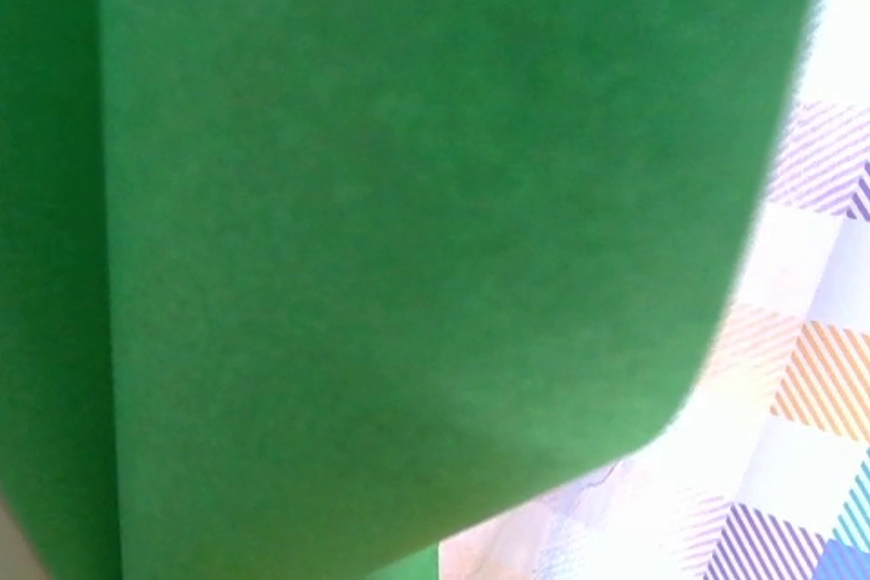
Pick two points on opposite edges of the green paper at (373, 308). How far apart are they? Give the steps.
Actual size ≈ 5.2 cm
Endpoints: (113, 308), (718, 308)
Size in the image = 718 - 113 = 605 px
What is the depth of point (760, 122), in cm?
5.5
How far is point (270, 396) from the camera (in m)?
0.062
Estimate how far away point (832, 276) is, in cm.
56.8
